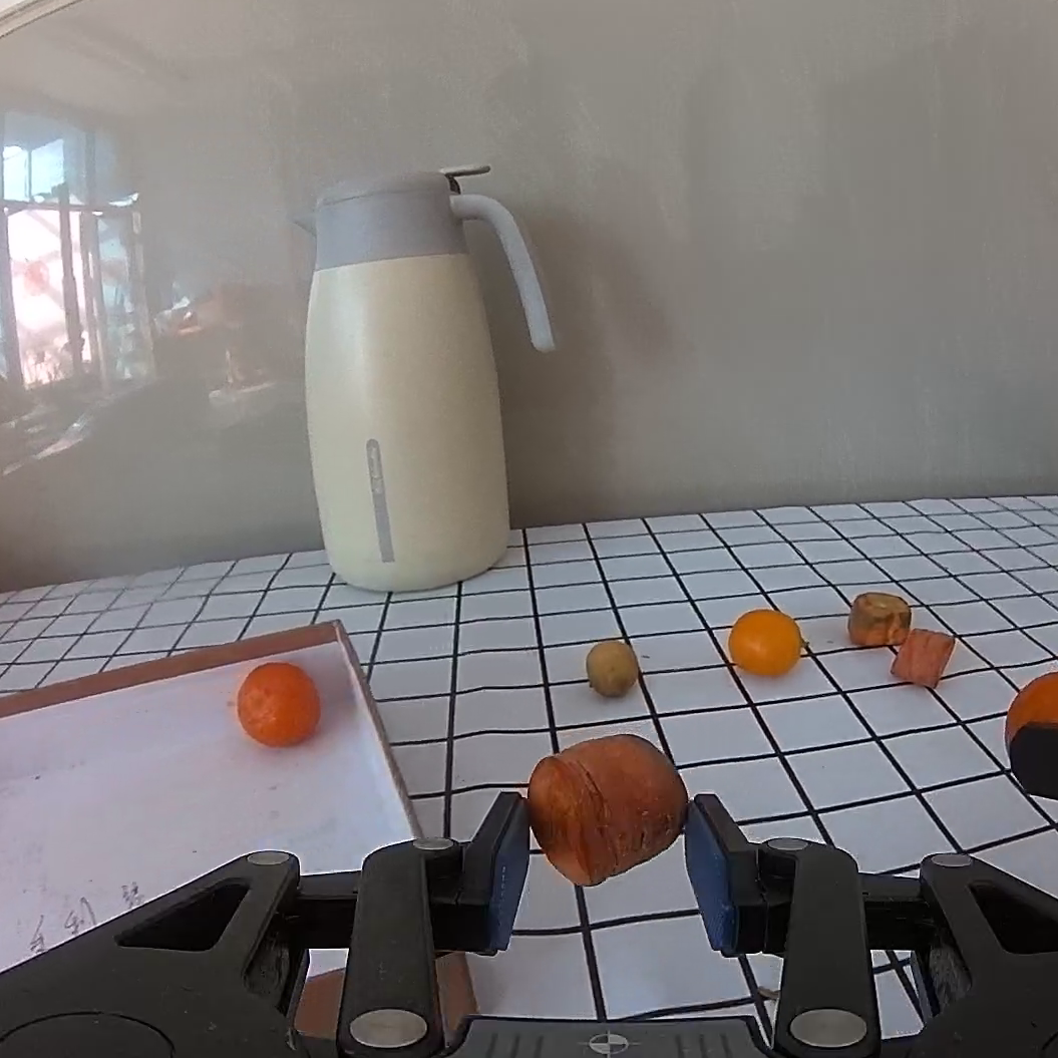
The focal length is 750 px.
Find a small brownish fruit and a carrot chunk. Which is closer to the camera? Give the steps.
Small brownish fruit: at (611, 667), depth ≈ 35.2 cm
Carrot chunk: at (608, 807), depth ≈ 14.1 cm
Depths: 14.1 < 35.2
Closer to the camera: carrot chunk
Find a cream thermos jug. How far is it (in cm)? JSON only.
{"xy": [410, 391], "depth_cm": 42.7}
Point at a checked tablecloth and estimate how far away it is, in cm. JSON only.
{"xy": [1012, 562], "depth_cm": 49.9}
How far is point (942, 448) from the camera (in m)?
0.637
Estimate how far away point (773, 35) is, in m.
0.460
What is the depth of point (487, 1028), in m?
0.061
